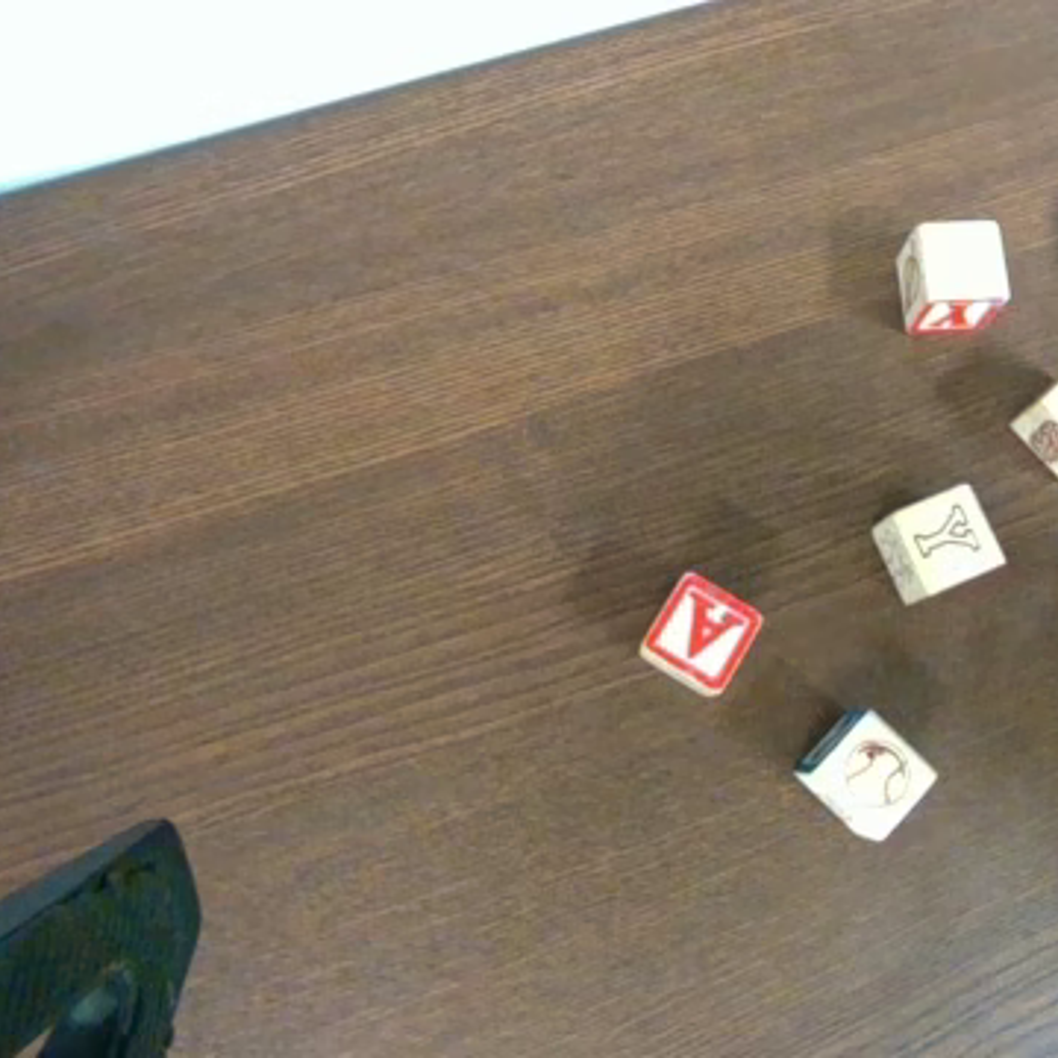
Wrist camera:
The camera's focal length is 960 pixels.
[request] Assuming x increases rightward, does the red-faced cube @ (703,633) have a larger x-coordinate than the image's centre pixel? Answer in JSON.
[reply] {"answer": "yes"}
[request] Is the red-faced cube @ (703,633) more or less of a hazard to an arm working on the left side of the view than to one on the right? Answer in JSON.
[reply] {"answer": "less"}
